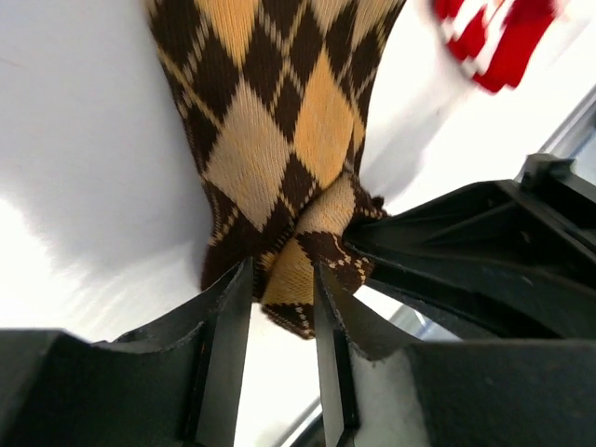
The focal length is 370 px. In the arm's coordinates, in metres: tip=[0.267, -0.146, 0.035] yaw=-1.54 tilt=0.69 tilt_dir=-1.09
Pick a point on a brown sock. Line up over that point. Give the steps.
Brown sock: at (272, 76)
Going straight down, the gripper lands at: (262, 250)
Gap right in the image ≈ 0.009 m
Gap up in the image ≈ 0.071 m
Image right, in the arm's axes = (cos(yaw), sin(yaw)) = (cos(-1.54), sin(-1.54)) = (0.031, -1.000)
Image up, in the arm's axes = (-sin(yaw), cos(yaw)) = (1.000, 0.031)
Move = gap right × image right + gap up × image up = 0.009 × (0.031, -1.000) + 0.071 × (1.000, 0.031) = (0.071, -0.007) m
Target = tip + move = (0.267, -0.146) + (0.071, -0.007) = (0.338, -0.153) m
Distance to move = √(0.071² + (-0.007)²) = 0.071 m
Lined up to begin with (within 0.02 m)? 0.071 ≥ 0.02, so no
